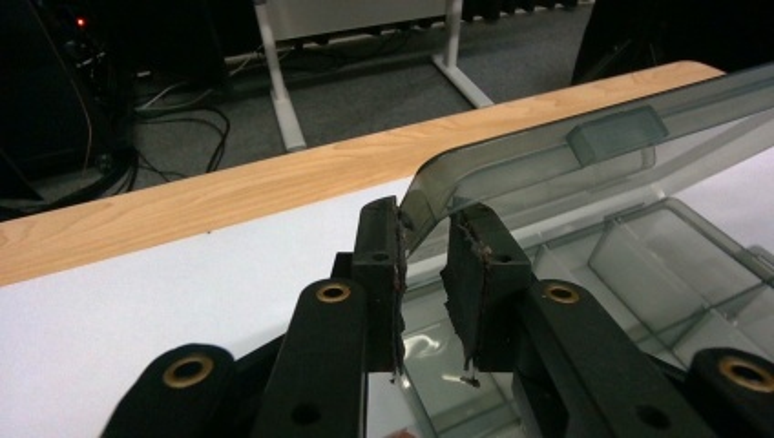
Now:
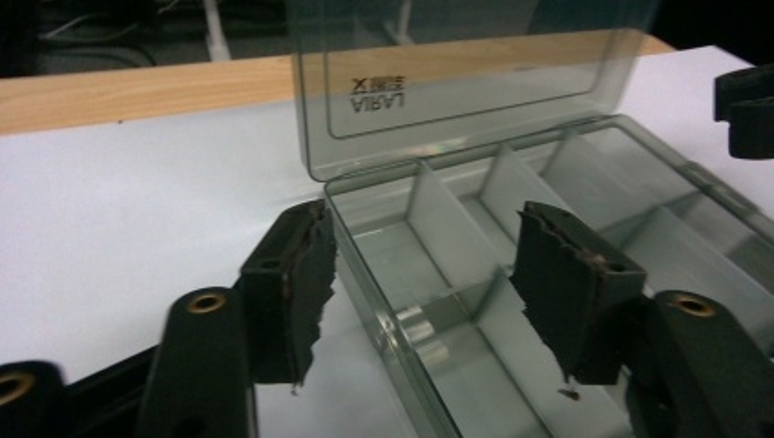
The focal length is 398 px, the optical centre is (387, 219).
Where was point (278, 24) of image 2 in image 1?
[334, 71]
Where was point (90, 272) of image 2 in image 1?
hidden
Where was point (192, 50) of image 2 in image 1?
[260, 104]
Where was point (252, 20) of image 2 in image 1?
[311, 71]
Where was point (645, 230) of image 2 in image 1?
[695, 325]
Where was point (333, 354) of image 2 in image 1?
out of view
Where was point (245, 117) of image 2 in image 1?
[309, 217]
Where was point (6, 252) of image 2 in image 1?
[133, 362]
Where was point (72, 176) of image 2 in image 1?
[175, 287]
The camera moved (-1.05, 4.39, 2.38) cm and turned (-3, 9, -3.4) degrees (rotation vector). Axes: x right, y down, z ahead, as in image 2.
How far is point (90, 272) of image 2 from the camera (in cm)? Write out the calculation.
In image 1: hidden, so can't triangulate
Estimated depth ≈ 16.9 cm
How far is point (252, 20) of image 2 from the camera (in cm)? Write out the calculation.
In image 1: (311, 71)
Lens distortion: small
Without the rotation = (311, 71) rotated by (3, -9, 3.4) degrees = (252, 33)
Shift in y = 33 − 20 = 13 px
Pixels from centre = 33 − 219 = -186 px
Depth = (focal length × move down − pixels from centre × move ahead) / shift = (398 × 4.39 − (-186) × 2.38) / 13 = (1747.22 − (-442.68)) / 13 = 2189.9 / 13 = 168.5 cm
